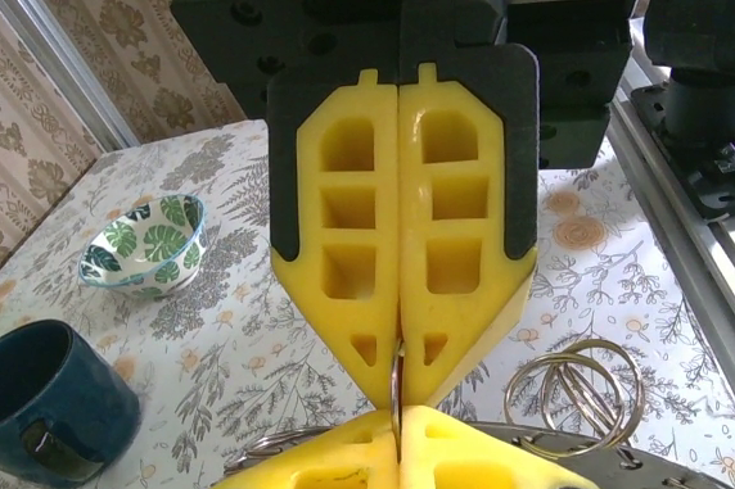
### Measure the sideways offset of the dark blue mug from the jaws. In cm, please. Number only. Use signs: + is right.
-20.6

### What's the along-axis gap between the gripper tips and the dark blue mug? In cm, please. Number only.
15.9

